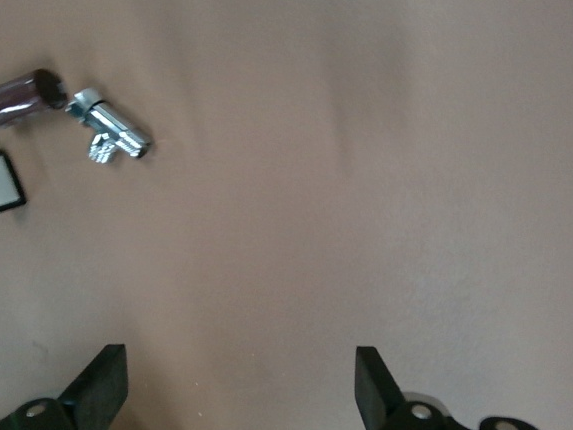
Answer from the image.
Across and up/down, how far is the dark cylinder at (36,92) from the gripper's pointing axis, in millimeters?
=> You'd move 152 mm left and 144 mm up.
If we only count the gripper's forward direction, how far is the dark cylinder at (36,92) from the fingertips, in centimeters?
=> 12.2 cm or so.
